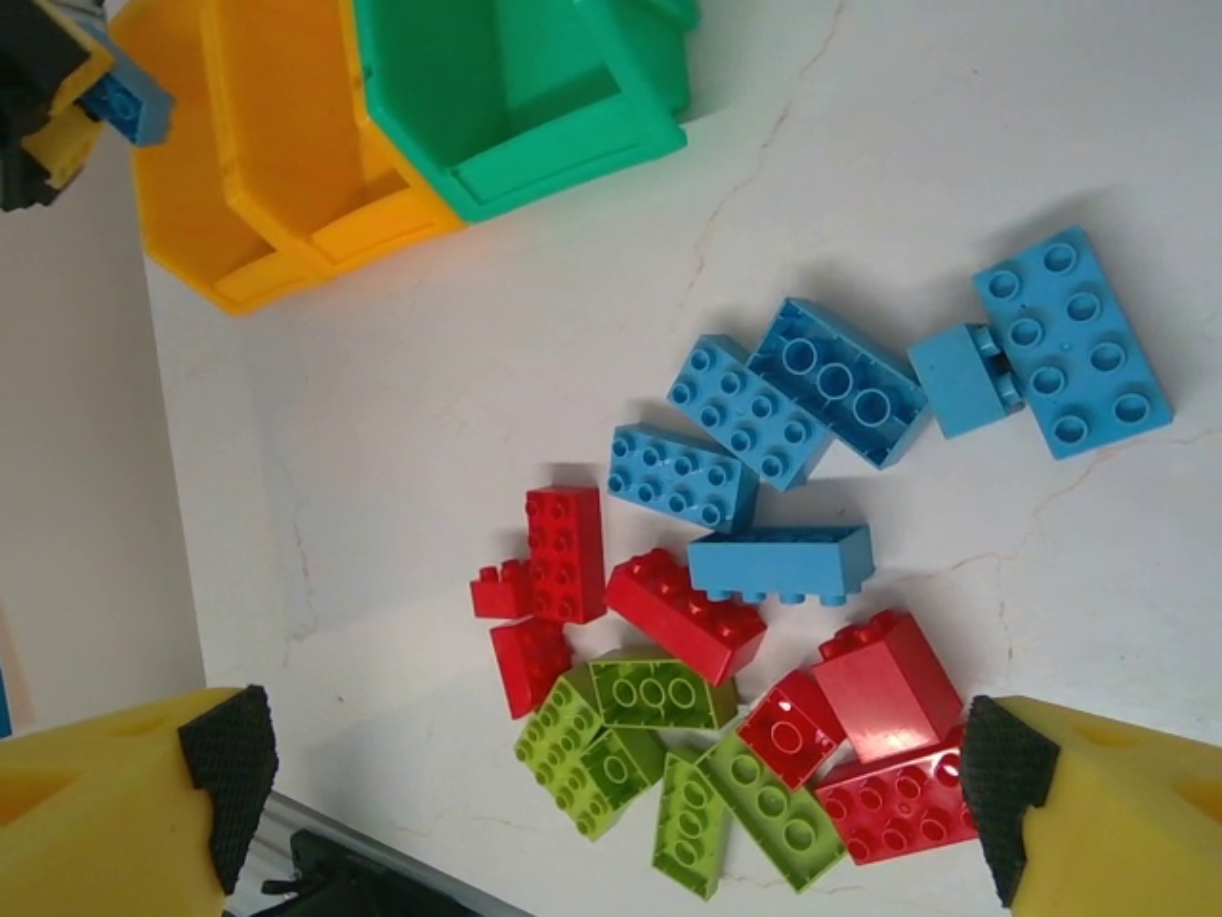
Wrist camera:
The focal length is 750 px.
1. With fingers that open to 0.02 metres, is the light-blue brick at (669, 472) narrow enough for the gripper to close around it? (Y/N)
N
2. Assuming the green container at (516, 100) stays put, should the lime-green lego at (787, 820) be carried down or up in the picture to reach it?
up
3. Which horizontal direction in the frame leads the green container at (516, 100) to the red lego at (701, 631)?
right
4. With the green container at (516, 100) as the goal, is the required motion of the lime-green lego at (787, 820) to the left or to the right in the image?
left
